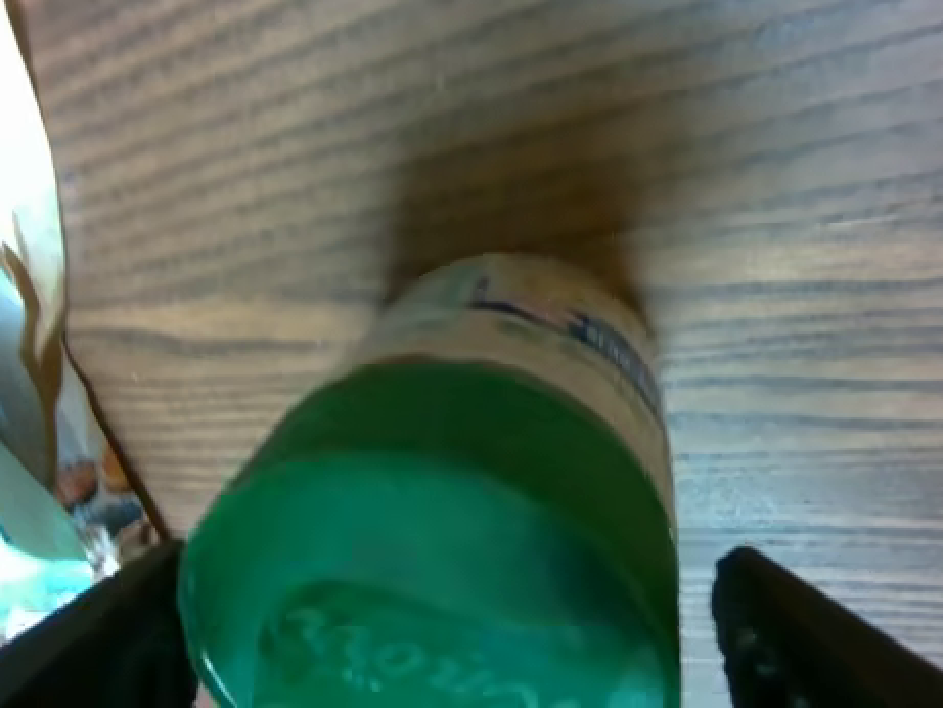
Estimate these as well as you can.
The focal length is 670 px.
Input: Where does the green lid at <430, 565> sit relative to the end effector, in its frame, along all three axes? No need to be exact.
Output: Left: 0 cm, then up: 2 cm, then back: 2 cm
